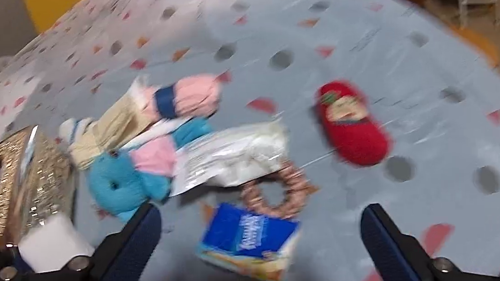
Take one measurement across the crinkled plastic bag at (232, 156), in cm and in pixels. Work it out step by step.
Real span ≈ 11.1 cm
Edge pixels: (174, 172), (287, 143)
Span in the image = sqrt((287 - 174)^2 + (172 - 143)^2) = 117 px
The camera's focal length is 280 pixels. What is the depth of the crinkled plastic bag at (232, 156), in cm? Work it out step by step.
Distance = focal length * real span / span in the image = 280 * 11.1 / 117 = 26.6 cm
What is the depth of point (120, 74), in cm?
45.6
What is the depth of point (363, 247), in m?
0.209
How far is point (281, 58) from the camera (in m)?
0.385
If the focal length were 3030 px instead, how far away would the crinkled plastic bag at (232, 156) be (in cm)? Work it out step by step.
Distance = focal length * real span / span in the image = 3030 * 11.1 / 117 = 287.5 cm
